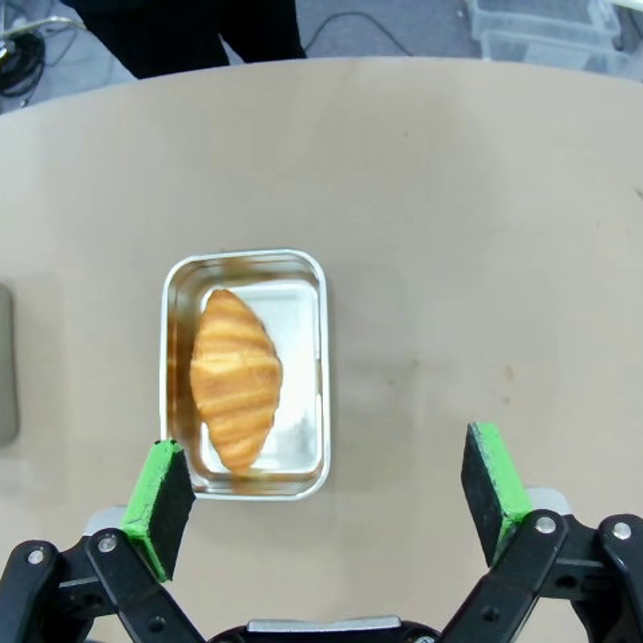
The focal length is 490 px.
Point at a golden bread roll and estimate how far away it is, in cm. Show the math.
Position in the image: (235, 367)
Opposite edges: (235, 295), (235, 472)
Apparent size = 472 - 295 = 177 px
Actual size ≈ 14.0 cm
Depth = focal length * actual size / apparent size = 490 * 14.0 / 177 = 38.8 cm
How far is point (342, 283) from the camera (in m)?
0.405
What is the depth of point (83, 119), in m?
0.465
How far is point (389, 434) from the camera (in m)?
0.384
